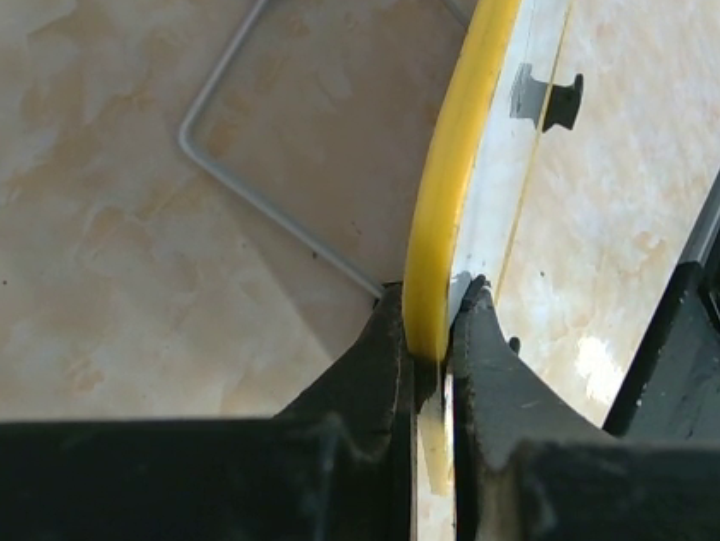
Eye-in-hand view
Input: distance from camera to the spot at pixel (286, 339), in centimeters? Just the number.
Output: 24.5
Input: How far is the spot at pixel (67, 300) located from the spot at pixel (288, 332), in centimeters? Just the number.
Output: 7.5
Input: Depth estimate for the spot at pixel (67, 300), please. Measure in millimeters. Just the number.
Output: 198
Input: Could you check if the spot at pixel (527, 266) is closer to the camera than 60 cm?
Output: Yes.
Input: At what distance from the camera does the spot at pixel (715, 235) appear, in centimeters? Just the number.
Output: 51.4
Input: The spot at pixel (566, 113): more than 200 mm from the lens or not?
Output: Yes.
